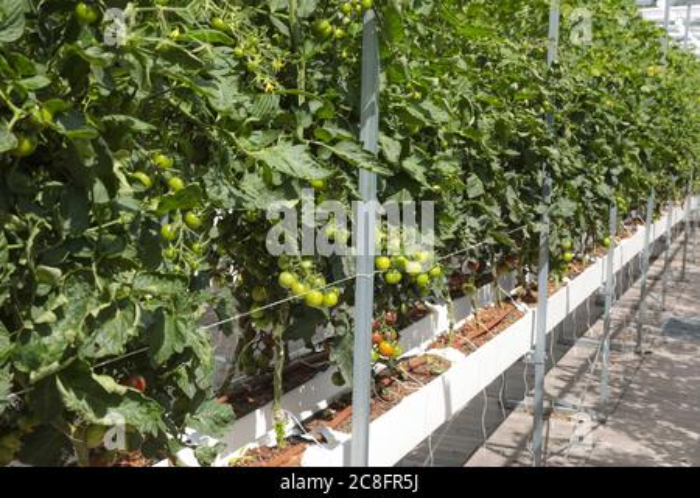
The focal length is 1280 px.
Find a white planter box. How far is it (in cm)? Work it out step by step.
Pixel: (447, 385)
Endpoints: (223, 464), (699, 203)
Apparent span = √((699 - 223)² + (464 - 203)²) = 543 px
Actual span ≈ 182.0 cm
Depth = focal length · actual span / apparent span = 1280 · 182.0 / 543 = 429.0 cm
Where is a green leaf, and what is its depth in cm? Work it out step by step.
Pixel: (108, 402)
Endpoints: (56, 380), (164, 425)
Apparent span = √((164 - 56)² + (425 - 380)²) = 117 px
Actual span ≈ 22.7 cm
Depth = focal length · actual span / apparent span = 1280 · 22.7 / 117 = 248.3 cm
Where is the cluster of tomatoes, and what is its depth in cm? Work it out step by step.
Pixel: (178, 220)
Endpoints: (154, 154), (195, 270)
Apparent span = √((195 - 154)² + (270 - 154)²) = 123 px
Actual span ≈ 28.5 cm
Depth = focal length · actual span / apparent span = 1280 · 28.5 / 123 = 296.6 cm
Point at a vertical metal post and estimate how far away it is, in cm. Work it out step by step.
Pixel: (366, 243)
Endpoints: (360, 464), (372, 13)
Apparent span = √((372 - 360)² + (464 - 13)²) = 451 px
Actual span ≈ 120.3 cm
Depth = focal length · actual span / apparent span = 1280 · 120.3 / 451 = 341.4 cm
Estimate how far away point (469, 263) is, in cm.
538.7
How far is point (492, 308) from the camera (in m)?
5.67
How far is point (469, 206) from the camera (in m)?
5.04
